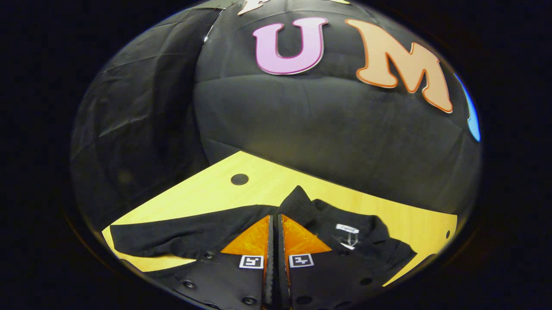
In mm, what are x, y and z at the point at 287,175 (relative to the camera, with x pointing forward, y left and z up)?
(404, -44, -24)

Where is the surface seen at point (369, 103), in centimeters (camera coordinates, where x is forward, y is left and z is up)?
(27.1, -25.4, 19.4)

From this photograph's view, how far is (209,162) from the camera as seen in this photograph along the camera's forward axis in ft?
2.530

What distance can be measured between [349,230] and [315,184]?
0.584ft

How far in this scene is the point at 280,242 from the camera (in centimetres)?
8.9

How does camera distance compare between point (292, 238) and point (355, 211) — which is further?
point (355, 211)

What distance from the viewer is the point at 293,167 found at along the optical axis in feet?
1.624

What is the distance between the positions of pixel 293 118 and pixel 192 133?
58.7 centimetres

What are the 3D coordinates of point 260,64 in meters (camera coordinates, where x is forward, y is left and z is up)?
(0.370, 0.043, 0.411)

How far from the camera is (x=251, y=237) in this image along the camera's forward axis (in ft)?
0.314

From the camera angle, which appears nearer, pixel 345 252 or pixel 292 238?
pixel 345 252

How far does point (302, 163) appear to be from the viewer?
1.540ft

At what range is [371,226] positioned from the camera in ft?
0.710

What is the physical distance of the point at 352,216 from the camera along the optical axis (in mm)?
253

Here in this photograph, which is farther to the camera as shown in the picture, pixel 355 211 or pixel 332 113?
pixel 332 113

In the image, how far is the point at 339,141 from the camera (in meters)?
0.370

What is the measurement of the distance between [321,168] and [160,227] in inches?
18.76

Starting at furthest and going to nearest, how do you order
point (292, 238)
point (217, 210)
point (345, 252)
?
point (217, 210) → point (292, 238) → point (345, 252)

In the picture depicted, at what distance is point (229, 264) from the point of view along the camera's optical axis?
0.058 meters

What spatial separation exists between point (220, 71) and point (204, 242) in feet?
2.256

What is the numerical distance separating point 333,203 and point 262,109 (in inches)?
15.62

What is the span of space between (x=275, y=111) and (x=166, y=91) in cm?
60.3

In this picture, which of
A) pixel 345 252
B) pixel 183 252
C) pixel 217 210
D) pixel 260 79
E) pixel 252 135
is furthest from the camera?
pixel 252 135
